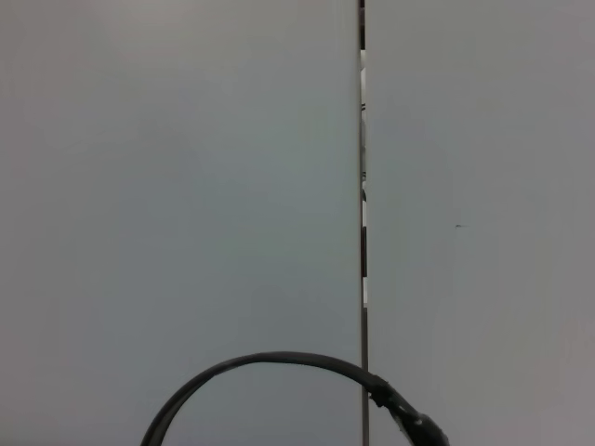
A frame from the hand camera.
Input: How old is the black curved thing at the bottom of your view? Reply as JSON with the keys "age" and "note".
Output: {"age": null, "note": "The photo doesn't show how old it is, so I can't tell."}
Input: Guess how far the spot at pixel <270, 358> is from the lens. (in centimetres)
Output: ~47.2 centimeters
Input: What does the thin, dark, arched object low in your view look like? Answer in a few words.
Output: A black cable or tube
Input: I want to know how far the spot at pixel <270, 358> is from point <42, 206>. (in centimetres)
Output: ~25.3 centimeters
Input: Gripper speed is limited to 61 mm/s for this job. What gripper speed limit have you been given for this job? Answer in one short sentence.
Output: The gripper speed limit is 61 mm/s.
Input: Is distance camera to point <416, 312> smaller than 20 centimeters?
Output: no
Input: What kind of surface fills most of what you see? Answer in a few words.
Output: Plain, pale grey flat panels
